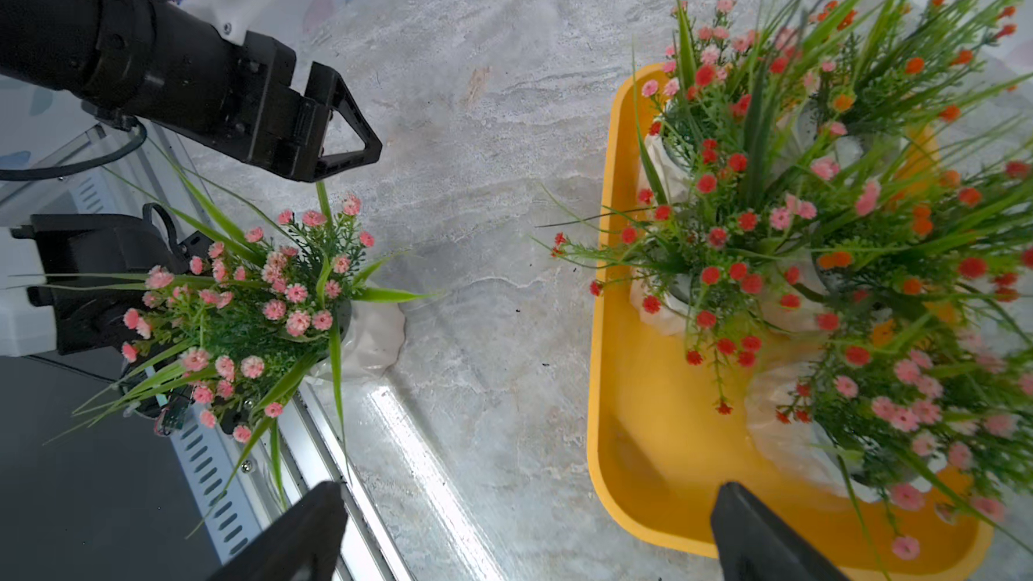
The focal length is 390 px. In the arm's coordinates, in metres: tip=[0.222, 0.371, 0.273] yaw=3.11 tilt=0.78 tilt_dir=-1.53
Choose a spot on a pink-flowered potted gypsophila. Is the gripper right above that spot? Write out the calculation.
Pink-flowered potted gypsophila: pixel (234, 325)
Going straight down, the gripper lands at: (557, 442)
Error right in the image ~ -0.199 m
Error up in the image ~ 0.069 m
Image right, in the arm's axes = (cos(yaw), sin(yaw)) = (cos(3.11), sin(3.11)) = (-1.000, 0.032)
Image up, in the arm's axes = (-sin(yaw), cos(yaw)) = (-0.032, -1.000)
Move = error right * image right + error up * image up = -0.199 * (-1.000, 0.032) + 0.069 * (-0.032, -1.000) = (0.197, -0.075) m
Target = tip + move = (0.222, 0.371) + (0.197, -0.075) = (0.419, 0.296) m
Distance to move = sqrt(0.197**2 + (-0.075)**2) = 0.211 m
Lined up (within 0.02 m)? 0.211 >= 0.02, so no
